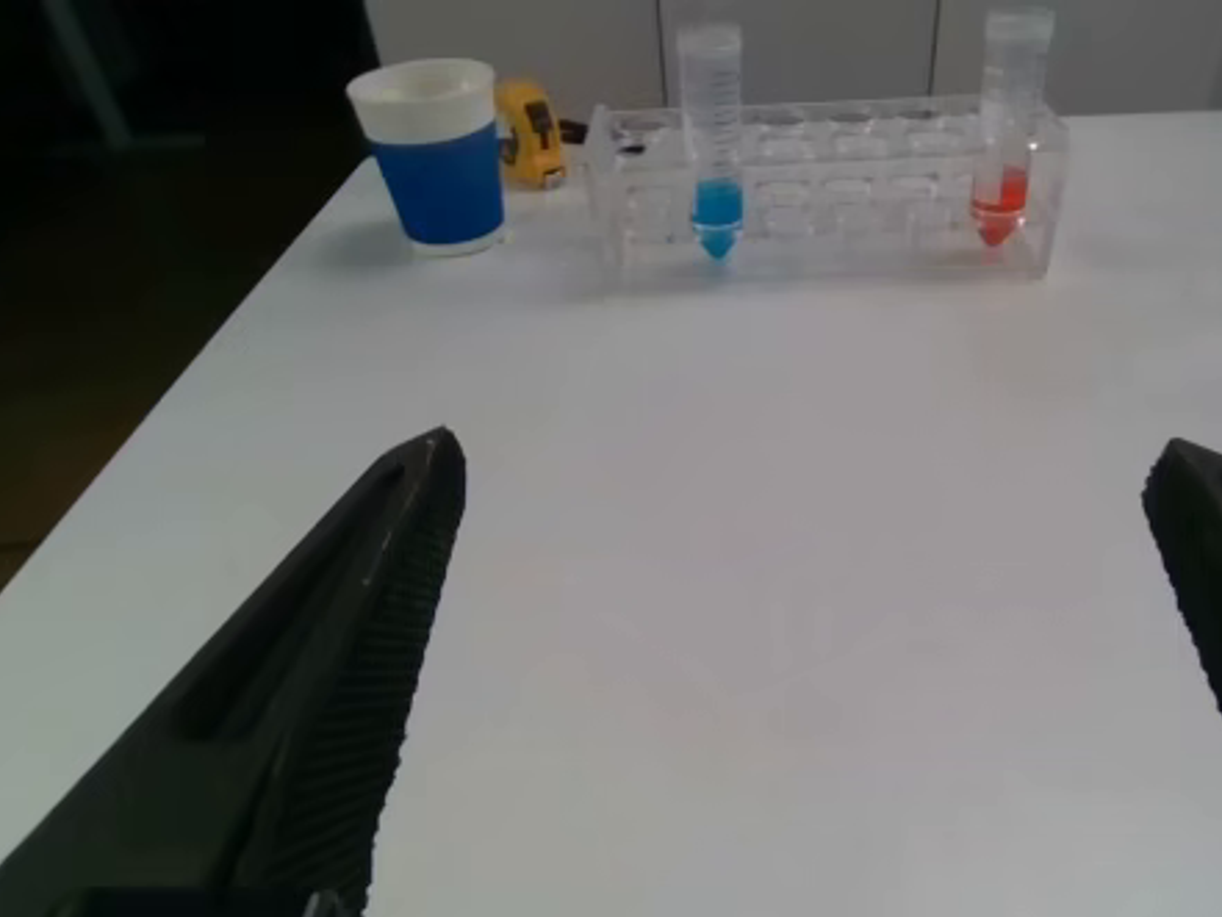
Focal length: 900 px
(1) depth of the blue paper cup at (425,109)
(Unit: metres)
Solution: About 0.459 metres.
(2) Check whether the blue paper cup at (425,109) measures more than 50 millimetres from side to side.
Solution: Yes.
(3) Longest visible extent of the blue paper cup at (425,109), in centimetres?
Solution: I'd put the blue paper cup at (425,109) at 10.6 centimetres.
